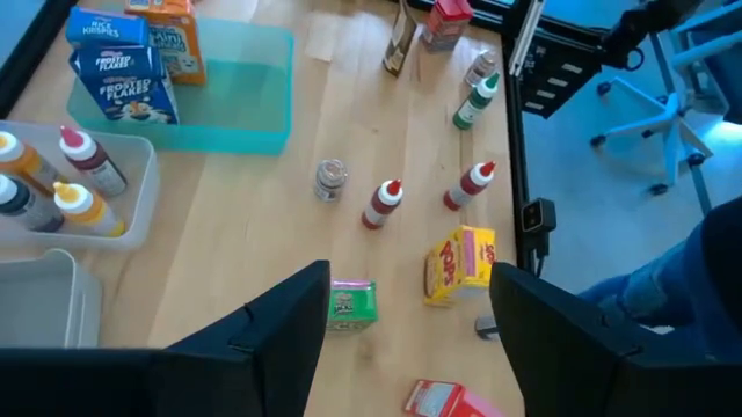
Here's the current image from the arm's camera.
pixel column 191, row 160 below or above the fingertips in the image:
above
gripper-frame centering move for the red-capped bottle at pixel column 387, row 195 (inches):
0.2 to the right, 3.1 down
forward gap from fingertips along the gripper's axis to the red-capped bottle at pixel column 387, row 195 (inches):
13.2
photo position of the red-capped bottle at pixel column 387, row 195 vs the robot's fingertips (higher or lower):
higher
